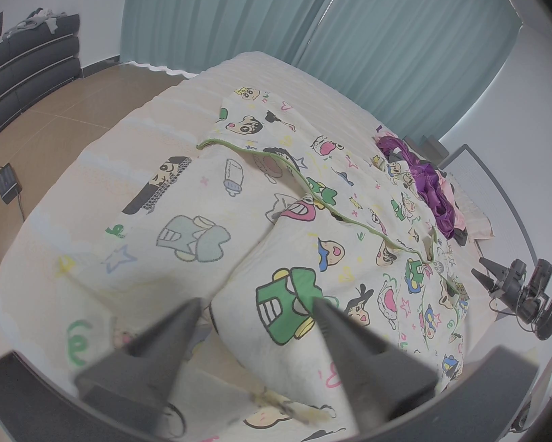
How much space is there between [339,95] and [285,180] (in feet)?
3.35

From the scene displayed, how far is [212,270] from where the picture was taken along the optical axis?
10.0cm

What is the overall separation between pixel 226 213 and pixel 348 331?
110mm

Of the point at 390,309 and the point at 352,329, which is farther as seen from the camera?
the point at 390,309

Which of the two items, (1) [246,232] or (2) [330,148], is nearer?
(1) [246,232]

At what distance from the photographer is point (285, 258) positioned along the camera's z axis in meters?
0.12

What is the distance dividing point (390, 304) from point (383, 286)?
20mm

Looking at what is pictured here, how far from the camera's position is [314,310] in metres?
0.10

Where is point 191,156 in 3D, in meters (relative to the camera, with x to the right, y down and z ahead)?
(-0.083, -0.064, 0.154)

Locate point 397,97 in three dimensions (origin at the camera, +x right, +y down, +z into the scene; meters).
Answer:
(1.110, -1.061, 1.169)

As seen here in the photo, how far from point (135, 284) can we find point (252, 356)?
0.251 ft

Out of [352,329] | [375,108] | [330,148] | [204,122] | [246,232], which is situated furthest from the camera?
[375,108]

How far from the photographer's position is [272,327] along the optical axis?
0.09 metres

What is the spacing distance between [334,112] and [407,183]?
30.4cm

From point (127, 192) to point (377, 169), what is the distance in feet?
1.24

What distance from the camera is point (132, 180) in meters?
0.11

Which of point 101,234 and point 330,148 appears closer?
point 101,234

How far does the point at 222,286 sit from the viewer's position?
9.6 cm

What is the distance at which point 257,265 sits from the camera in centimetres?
10.6

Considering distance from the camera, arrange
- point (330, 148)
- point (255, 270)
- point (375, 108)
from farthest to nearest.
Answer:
point (375, 108) > point (330, 148) > point (255, 270)

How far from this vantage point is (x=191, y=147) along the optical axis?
0.16 m

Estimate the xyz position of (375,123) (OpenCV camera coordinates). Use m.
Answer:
(0.578, -0.538, 0.843)

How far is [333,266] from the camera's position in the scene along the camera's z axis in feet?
0.47
